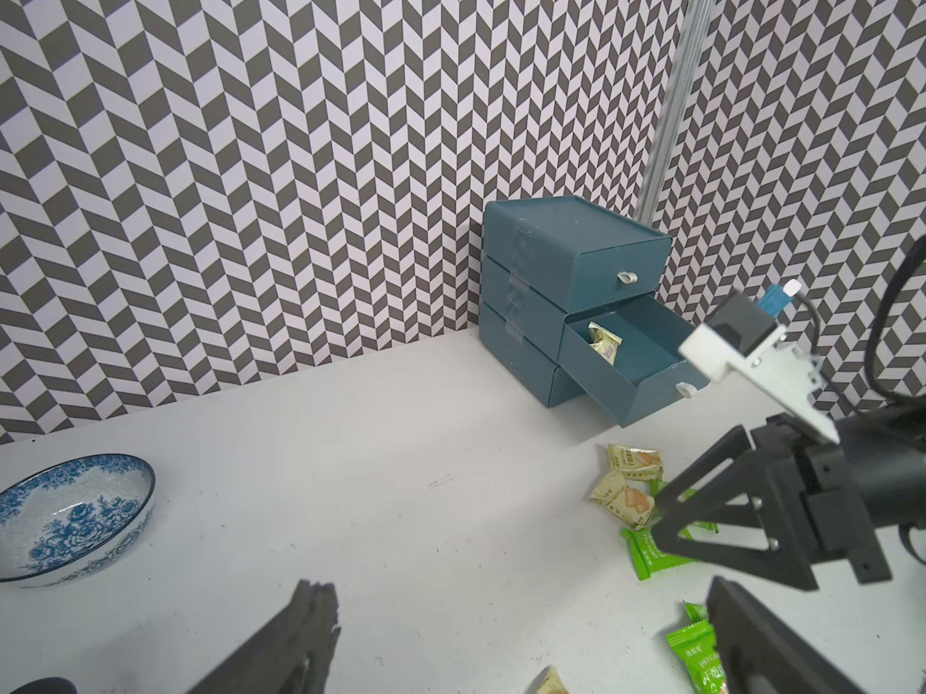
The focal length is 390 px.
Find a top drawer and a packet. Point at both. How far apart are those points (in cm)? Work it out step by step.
Top drawer: pixel (579, 251), depth ≈ 46.6 cm
Packet: pixel (637, 461), depth ≈ 51.0 cm
Gap across the image ≈ 25.8 cm
Depth gap = 51.0 - 46.6 = 4.4 cm
Straight-line distance = √(gap across the image² + depth gap²) = √(25.8² + 4.4²) = 26.2 cm
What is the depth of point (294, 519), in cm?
41.5
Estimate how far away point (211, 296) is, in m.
0.50
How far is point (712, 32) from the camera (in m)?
0.71
